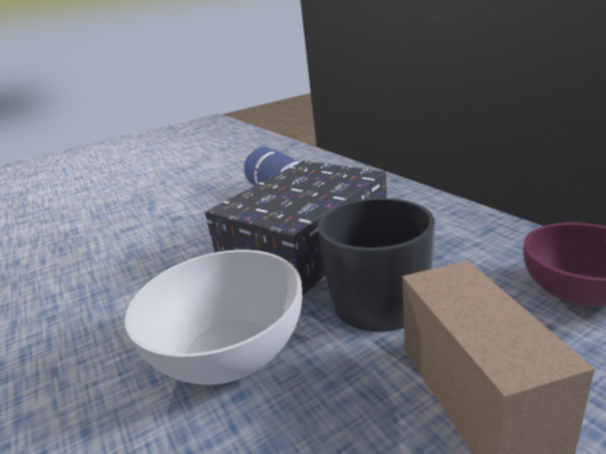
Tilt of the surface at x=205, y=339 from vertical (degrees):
90 degrees
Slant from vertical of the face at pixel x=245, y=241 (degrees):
0 degrees
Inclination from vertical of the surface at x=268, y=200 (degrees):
90 degrees
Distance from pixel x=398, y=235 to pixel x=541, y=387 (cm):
22.5 cm
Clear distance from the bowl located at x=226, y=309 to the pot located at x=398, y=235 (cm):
2.9 cm
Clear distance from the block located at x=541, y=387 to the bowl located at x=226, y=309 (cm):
8.0 cm
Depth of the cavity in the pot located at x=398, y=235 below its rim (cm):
8.5 cm
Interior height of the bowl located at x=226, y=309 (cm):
5.7 cm
